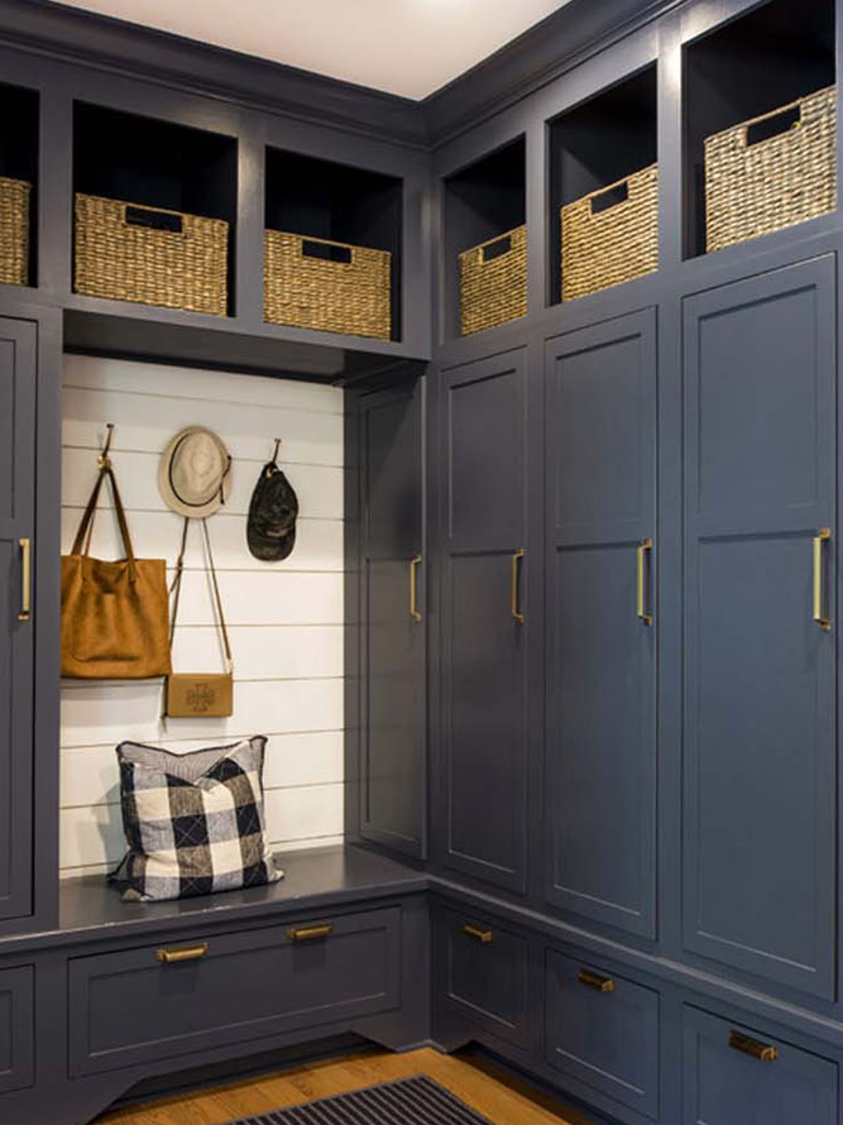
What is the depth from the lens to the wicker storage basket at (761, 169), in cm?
250.8
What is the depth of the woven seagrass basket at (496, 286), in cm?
333.2
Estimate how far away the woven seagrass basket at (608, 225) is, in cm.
294.5
